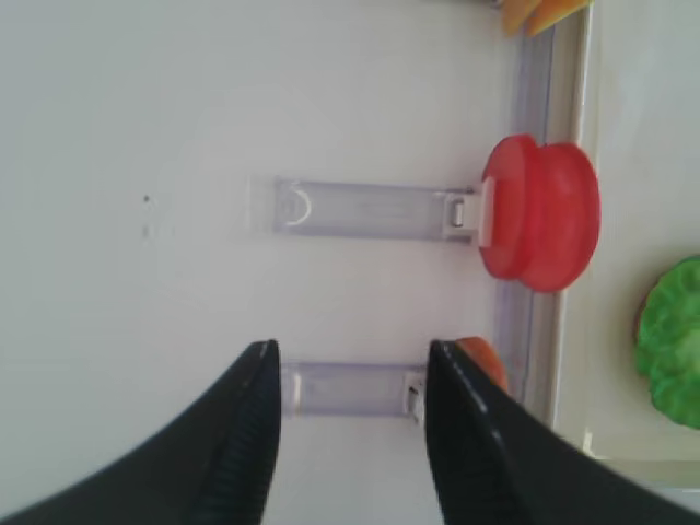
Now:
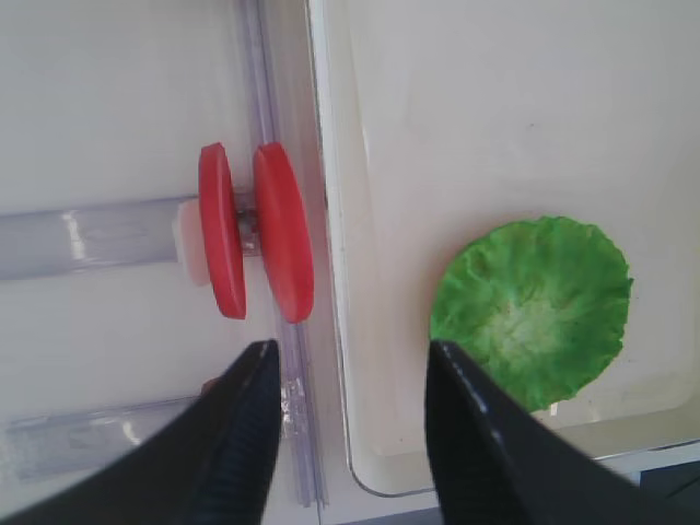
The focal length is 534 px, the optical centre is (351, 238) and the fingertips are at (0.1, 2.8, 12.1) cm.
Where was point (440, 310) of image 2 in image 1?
[649, 316]
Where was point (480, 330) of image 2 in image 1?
[681, 342]
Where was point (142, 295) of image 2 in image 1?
[401, 266]
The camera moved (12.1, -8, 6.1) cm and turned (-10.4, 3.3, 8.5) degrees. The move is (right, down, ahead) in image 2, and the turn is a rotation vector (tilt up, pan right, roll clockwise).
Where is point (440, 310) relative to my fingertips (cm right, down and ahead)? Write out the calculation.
Match in image 1: (649, 316)
Lens distortion: small
Without the rotation = (649, 316) rotated by (10.4, -3.3, -8.5) degrees = (610, 177)
Parallax in x = 610 − 440 = 170 px
Pixels from centre = 610 − 351 = 259 px
Depth = (focal length × move right − pixels from centre × move ahead) / parallax = (534 × 12.1 − 259 × 6.1) / 170 = (6461.4 − 1579.9) / 170 = 4881.5 / 170 = 28.7 cm
Right of the camera = (x − centre x) × depth / focal length = (440 − 351) × 28.7 / 534 = 4.8 cm
Down from the camera = (y − centre y) × depth / focal length = (310 − 238) × 28.7 / 534 = 3.9 cm
From the fingertips = (right, down, depth) − fingertips = (4.8, 3.9, 28.7) − (0.1, 2.8, 12.1) = (4.7, 1.1, 16.6) cm
Between the fingers? no
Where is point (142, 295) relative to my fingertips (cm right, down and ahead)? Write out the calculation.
Match in image 1: (401, 266)
Lens distortion: small
Without the rotation = (401, 266) rotated by (10.4, -3.3, -8.5) degrees = (367, 164)
Parallax in x = 367 − 142 = 225 px
Pixels from centre = 367 − 351 = 16 px
Depth = (focal length × move right − pixels from centre × move ahead) / parallax = (534 × 12.1 − 16 × 6.1) / 225 = (6461.4 − 97.6) / 225 = 6363.8 / 225 = 28.3 cm
Right of the camera ≈ -10.9 cm
Down from the camera ≈ 3.0 cm
From the fingertips = (right, down, depth) − fingertips = (-10.9, 3.0, 28.3) − (0.1, 2.8, 12.1) = (-11.0, 0.2, 16.2) cm
Between the fingers? no
